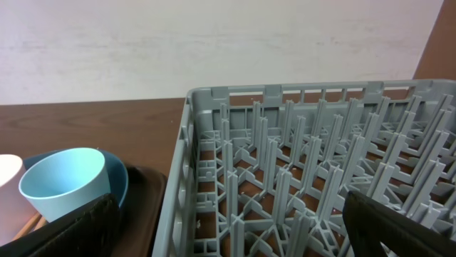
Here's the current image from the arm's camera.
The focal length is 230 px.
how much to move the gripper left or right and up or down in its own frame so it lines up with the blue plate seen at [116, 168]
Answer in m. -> 0.146 to the left / 0.105 down
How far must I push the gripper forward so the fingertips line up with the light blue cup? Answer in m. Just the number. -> 0.145
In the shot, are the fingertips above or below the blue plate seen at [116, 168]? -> below
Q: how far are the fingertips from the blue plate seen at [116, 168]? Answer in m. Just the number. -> 0.256
